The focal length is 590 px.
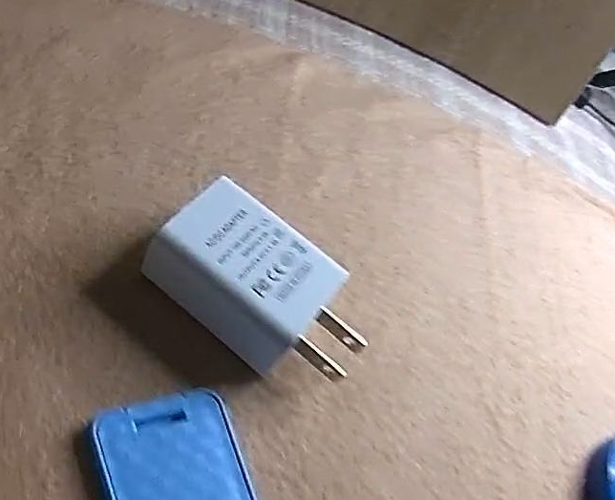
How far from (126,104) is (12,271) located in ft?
0.246

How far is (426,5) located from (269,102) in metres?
0.122

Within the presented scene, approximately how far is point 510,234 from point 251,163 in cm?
11.6

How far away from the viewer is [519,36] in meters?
0.290

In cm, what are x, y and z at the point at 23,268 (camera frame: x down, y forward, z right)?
(0.3, 14.1, -7.3)

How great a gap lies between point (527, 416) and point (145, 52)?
19.0cm

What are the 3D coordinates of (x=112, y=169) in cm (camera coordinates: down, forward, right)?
(-2.6, 17.0, -5.8)

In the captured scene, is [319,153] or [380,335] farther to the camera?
[319,153]

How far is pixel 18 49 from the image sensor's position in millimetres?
184

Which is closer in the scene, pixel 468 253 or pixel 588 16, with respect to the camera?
pixel 468 253

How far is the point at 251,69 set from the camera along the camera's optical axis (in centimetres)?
22.3

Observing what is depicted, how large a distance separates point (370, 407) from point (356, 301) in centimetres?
3.4

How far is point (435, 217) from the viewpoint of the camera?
223 millimetres

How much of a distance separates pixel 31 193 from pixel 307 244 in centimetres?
7.9

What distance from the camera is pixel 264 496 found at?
136mm

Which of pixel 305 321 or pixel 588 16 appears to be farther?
pixel 588 16

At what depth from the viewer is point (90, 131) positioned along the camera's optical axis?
0.175 meters

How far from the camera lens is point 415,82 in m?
0.279

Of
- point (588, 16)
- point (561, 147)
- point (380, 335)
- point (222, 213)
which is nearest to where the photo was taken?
point (222, 213)

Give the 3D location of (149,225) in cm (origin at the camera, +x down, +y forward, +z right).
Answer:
(-0.8, 16.5, -4.5)

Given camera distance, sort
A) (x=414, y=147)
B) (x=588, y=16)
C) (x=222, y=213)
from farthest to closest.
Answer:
(x=588, y=16) → (x=414, y=147) → (x=222, y=213)

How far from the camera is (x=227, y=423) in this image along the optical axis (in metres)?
0.139

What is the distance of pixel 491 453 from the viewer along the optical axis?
175mm
